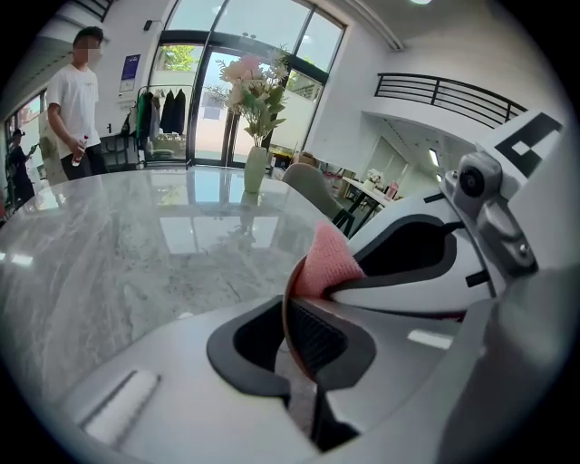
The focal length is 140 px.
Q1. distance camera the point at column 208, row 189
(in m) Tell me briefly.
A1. Close to 0.33 m.

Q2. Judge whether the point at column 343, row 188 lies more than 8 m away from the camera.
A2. nope

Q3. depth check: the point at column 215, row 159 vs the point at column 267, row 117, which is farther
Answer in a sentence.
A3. It's the point at column 215, row 159.

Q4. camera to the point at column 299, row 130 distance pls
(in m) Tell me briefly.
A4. Around 2.87 m.

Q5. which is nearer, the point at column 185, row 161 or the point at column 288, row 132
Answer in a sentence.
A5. The point at column 185, row 161 is the nearer one.

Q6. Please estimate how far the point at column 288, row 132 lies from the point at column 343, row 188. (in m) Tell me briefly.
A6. Approximately 1.97 m.

